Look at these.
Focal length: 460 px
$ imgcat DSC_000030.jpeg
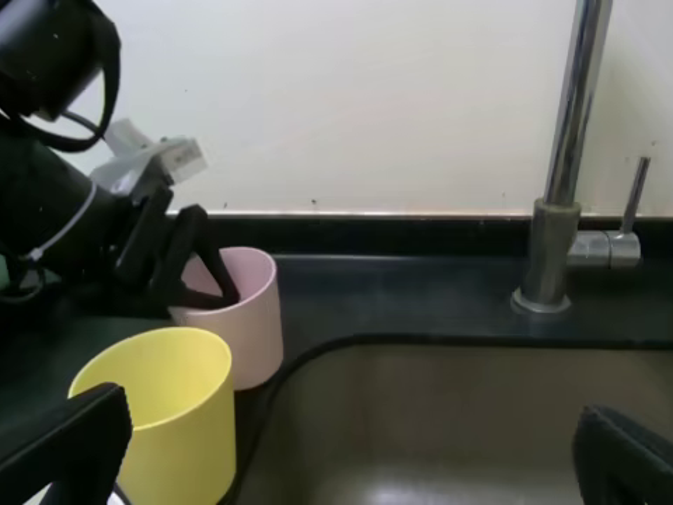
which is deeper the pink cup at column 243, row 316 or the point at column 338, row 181 point at column 338, row 181
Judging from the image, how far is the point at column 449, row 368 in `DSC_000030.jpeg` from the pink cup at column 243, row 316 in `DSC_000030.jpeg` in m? 0.182
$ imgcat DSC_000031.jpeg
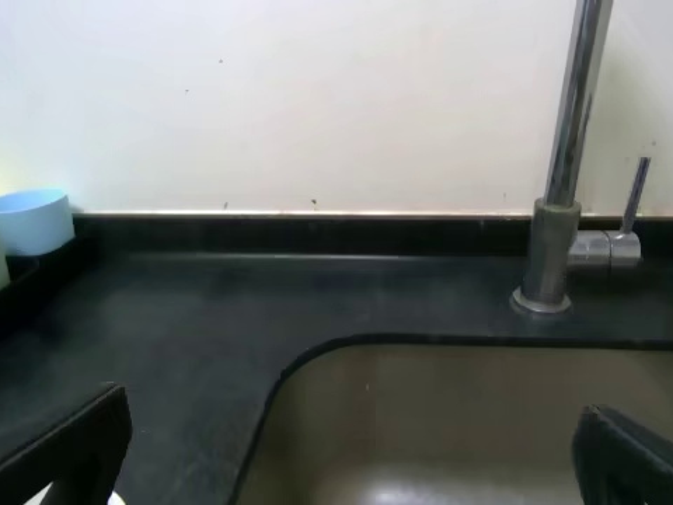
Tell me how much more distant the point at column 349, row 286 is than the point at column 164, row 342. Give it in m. 0.060
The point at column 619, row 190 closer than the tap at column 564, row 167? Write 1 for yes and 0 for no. 0
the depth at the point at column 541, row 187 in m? 0.470
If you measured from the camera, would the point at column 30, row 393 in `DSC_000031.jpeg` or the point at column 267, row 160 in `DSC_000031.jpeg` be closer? point at column 30, row 393 in `DSC_000031.jpeg`
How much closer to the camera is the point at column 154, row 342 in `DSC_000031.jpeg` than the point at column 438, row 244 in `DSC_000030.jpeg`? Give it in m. 0.092
